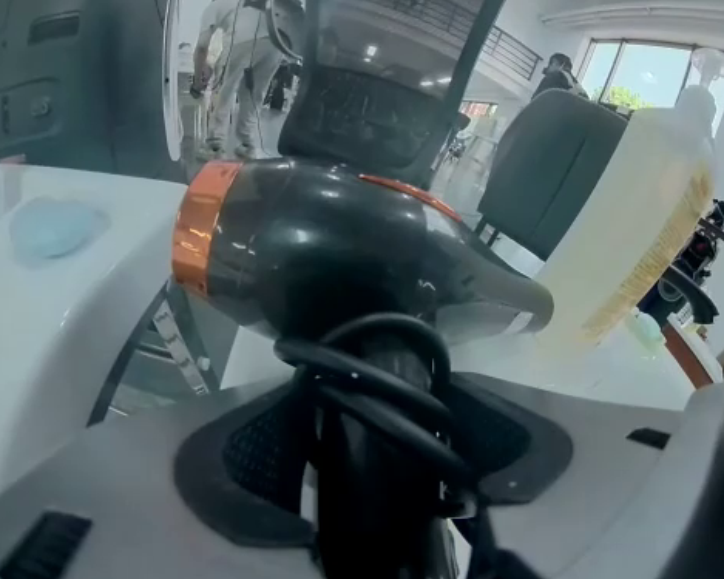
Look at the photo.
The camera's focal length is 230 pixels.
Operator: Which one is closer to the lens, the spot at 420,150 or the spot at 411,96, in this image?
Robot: the spot at 411,96
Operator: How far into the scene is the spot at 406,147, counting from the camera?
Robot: 542 mm
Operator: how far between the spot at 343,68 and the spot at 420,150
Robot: 310 mm
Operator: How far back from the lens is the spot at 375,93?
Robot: 478 mm
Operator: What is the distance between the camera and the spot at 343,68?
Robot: 455 mm
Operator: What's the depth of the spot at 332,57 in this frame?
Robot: 439 mm
